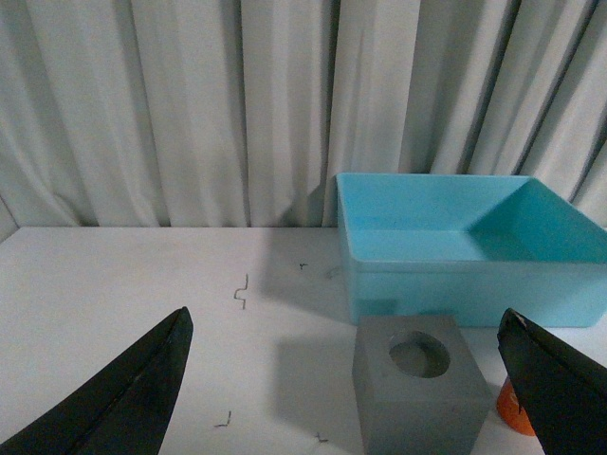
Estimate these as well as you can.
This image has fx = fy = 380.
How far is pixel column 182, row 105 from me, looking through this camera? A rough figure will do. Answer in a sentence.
Pixel column 182, row 105 sits 20 in from the camera.
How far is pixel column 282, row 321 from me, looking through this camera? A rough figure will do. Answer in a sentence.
Pixel column 282, row 321 sits 18 in from the camera.
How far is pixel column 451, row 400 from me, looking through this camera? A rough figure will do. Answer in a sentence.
Pixel column 451, row 400 sits 11 in from the camera.
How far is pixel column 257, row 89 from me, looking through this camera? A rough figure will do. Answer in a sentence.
Pixel column 257, row 89 sits 20 in from the camera.
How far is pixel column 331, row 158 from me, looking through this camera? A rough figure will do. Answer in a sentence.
Pixel column 331, row 158 sits 22 in from the camera.
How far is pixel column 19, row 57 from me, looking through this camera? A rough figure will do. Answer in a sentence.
Pixel column 19, row 57 sits 19 in from the camera.
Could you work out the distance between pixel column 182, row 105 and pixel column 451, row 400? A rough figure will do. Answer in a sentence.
distance from pixel column 182, row 105 to pixel column 451, row 400 is roughly 19 in
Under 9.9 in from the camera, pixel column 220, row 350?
No
